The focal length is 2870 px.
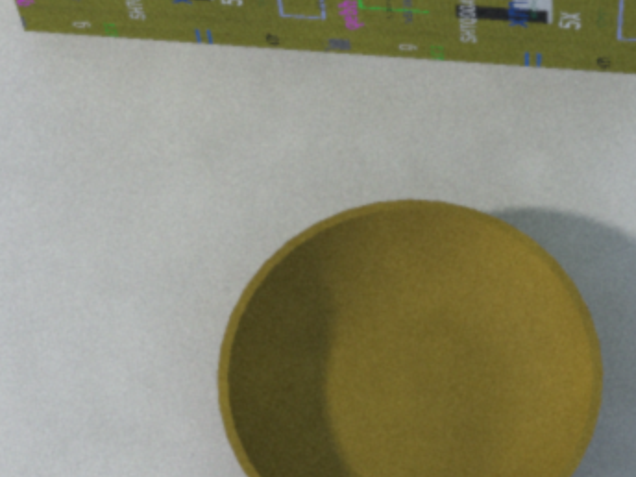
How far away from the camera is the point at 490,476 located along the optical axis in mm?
817

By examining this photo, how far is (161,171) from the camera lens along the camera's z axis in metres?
0.869

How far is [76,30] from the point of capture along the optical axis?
88.6 centimetres

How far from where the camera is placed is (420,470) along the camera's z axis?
82.0 centimetres

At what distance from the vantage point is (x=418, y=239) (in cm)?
83.8
